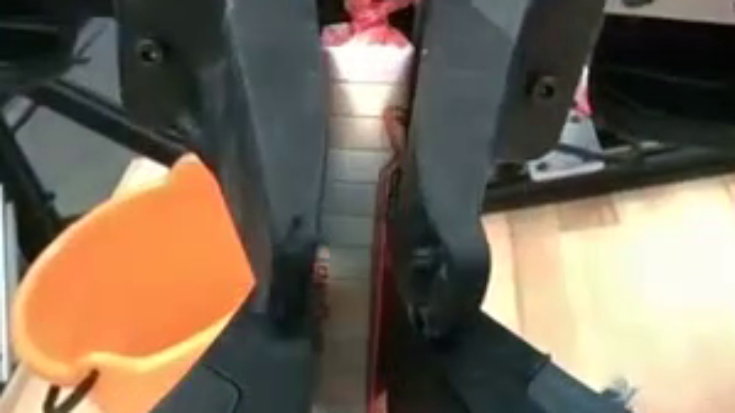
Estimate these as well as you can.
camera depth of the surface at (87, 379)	34.7cm
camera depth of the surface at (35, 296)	42.1cm
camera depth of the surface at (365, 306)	10.3cm
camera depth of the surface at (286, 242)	7.8cm
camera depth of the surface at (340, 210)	10.0cm
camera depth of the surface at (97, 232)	46.3cm
